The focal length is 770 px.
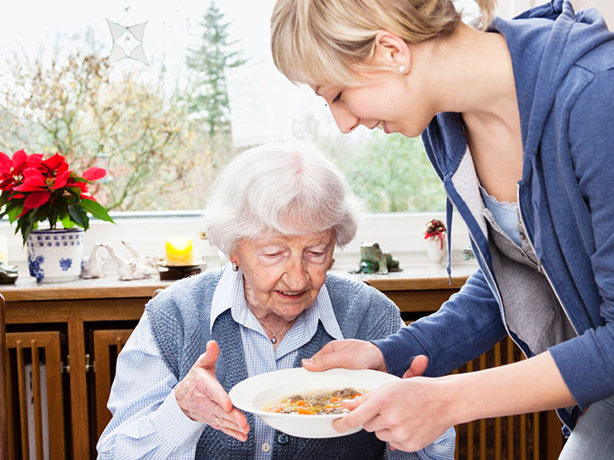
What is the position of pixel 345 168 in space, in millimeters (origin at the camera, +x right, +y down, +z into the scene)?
(148, -238, 2995)

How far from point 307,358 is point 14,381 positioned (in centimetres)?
127

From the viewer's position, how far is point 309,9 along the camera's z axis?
3.51 feet

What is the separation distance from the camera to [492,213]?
4.14 ft

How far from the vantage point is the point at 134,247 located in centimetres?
252

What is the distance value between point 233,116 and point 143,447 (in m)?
1.70

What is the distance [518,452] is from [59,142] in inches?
77.1

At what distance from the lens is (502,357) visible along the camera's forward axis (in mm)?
2497

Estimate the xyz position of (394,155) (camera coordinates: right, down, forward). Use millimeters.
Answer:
(340, -289, 2982)

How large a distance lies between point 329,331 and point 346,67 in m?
0.77

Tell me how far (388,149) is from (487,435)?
112cm

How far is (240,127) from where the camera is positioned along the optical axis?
2.94 metres

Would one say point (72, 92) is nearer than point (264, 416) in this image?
No

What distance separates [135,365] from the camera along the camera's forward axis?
5.25ft

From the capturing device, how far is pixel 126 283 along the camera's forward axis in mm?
2365

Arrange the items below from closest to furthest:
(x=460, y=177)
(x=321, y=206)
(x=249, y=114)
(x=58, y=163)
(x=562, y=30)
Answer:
(x=562, y=30) → (x=460, y=177) → (x=321, y=206) → (x=58, y=163) → (x=249, y=114)

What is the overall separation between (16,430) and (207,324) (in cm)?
112

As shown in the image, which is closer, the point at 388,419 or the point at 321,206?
the point at 388,419

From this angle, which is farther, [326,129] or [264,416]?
[326,129]

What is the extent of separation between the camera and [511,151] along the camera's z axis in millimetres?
1189

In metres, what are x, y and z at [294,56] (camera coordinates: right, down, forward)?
(-0.02, -0.25, 1.11)

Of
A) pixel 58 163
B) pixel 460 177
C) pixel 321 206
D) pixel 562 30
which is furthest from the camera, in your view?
pixel 58 163

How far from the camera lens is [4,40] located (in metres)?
2.88
